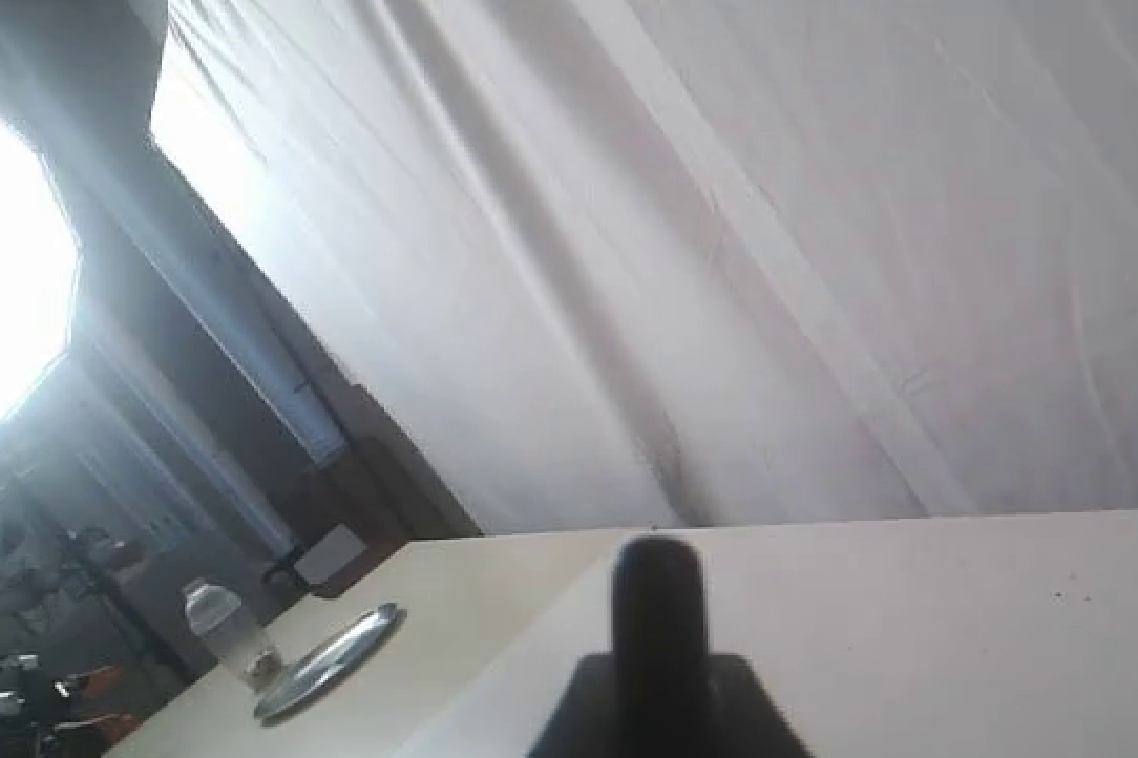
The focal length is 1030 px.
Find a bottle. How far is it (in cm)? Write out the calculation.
Location: (219, 618)
Opposite edges: (211, 649), (250, 614)
Size in the image = √((250 - 211)² + (649 - 614)²) = 52 px
True size ≈ 8.2 cm
Distance = focal length · true size / size in the image = 1030 · 8.2 / 52 = 162.4 cm
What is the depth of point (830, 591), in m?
0.802
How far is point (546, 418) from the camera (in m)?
1.351
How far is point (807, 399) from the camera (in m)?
0.906
